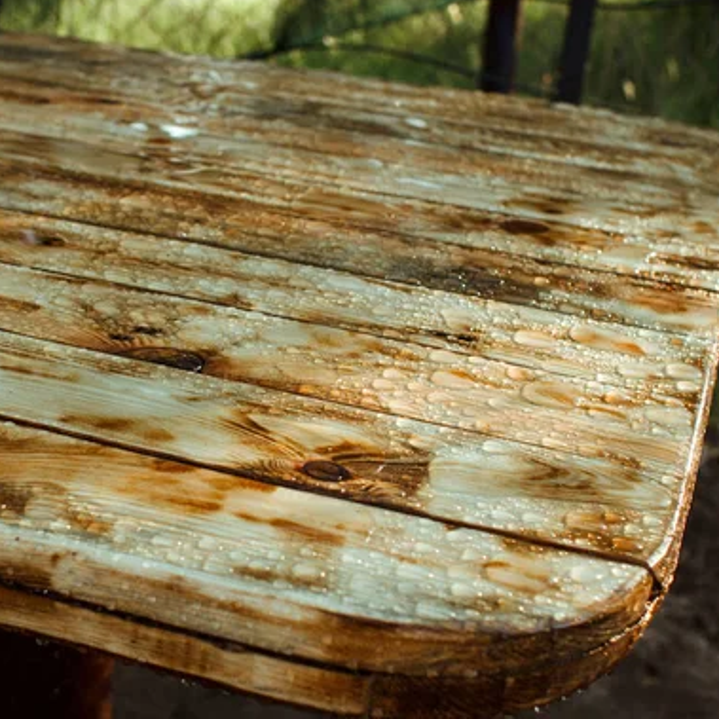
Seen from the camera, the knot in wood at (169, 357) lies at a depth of 1105 mm.
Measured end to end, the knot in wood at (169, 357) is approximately 45 mm.
